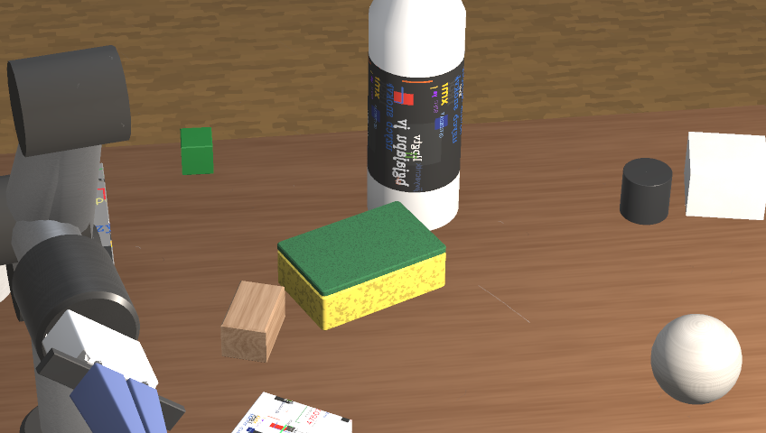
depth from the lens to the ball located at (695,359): 1.61 m
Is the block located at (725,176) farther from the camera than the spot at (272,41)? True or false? false
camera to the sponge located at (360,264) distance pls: 1.72 m
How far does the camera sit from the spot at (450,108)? 1.77 m
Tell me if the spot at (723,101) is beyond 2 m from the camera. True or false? true
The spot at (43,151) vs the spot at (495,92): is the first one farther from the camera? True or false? false
